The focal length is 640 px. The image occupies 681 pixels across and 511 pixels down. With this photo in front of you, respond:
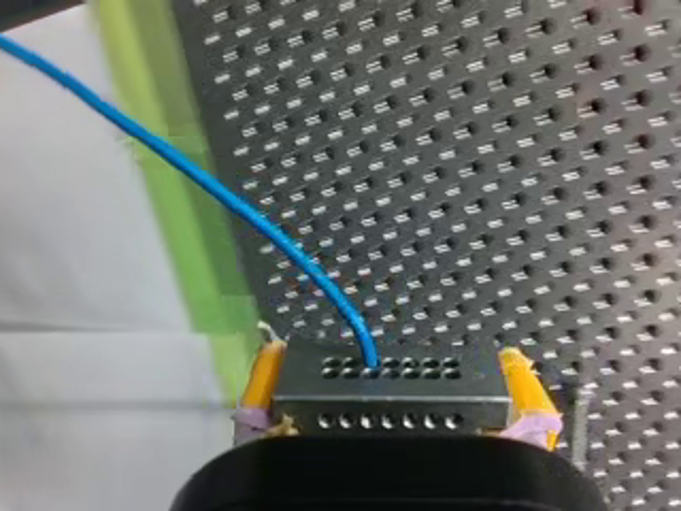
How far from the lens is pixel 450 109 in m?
0.32

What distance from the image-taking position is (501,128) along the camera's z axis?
1.045ft

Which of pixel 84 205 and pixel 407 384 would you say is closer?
pixel 407 384

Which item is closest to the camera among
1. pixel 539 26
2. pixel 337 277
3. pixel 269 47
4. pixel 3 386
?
pixel 539 26

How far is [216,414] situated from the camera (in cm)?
46.3

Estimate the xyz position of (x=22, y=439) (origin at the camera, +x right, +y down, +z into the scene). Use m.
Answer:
(-0.274, 0.159, 0.571)

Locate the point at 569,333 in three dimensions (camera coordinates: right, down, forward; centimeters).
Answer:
(12.6, 4.3, 34.6)

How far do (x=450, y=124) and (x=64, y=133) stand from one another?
247 mm

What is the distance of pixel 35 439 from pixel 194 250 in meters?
0.28

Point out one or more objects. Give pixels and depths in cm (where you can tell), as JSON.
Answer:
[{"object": "connector", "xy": [388, 403], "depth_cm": 11.0}, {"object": "blue cable", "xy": [198, 175]}]

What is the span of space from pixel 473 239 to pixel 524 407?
23.5 centimetres

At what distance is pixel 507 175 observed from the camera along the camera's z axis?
1.067 ft

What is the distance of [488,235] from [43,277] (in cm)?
32.2

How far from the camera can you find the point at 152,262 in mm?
431

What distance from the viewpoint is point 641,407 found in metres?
0.34

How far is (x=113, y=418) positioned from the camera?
51.2cm

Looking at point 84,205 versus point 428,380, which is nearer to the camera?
point 428,380

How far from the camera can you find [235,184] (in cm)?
38.5
